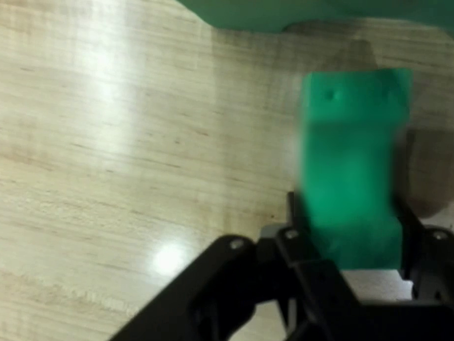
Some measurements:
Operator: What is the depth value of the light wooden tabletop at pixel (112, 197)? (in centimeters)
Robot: 19.6 cm
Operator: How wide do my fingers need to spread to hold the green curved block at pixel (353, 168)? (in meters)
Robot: 0.035 m
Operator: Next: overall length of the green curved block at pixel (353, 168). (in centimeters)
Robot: 7.2 cm
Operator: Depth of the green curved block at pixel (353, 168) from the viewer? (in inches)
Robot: 5.3 in
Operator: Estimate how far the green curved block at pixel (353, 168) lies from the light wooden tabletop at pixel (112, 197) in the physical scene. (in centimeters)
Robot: 13.3 cm
